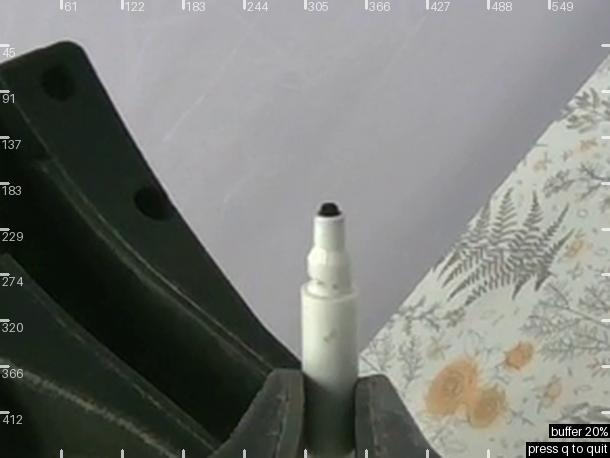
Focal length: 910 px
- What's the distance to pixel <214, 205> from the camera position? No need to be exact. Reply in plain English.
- Its depth is about 70cm.
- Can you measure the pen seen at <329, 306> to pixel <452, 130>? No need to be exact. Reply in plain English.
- approx 61cm
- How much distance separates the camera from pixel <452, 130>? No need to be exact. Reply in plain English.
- About 73cm from the camera.
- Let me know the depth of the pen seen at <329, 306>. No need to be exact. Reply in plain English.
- Approximately 14cm.
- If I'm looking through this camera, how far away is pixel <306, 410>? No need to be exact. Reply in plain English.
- About 12cm.
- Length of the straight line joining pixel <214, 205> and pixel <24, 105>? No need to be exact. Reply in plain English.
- Best guess: 51cm.
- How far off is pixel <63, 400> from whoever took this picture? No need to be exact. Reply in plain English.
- Around 16cm.
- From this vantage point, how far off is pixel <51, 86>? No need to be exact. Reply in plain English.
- It's roughly 19cm from the lens.
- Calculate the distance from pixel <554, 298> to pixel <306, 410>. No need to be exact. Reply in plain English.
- ~48cm
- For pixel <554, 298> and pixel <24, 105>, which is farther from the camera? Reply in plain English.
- Pixel <554, 298> lies farther out.
